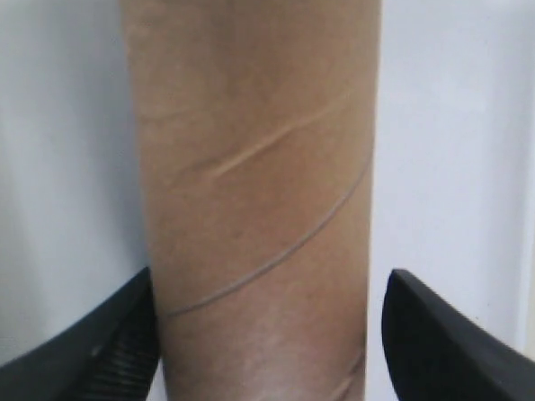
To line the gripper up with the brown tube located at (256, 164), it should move 0.4 centimeters to the left and 4.6 centimeters up.
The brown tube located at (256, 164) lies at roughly 8.2 centimeters from the camera.
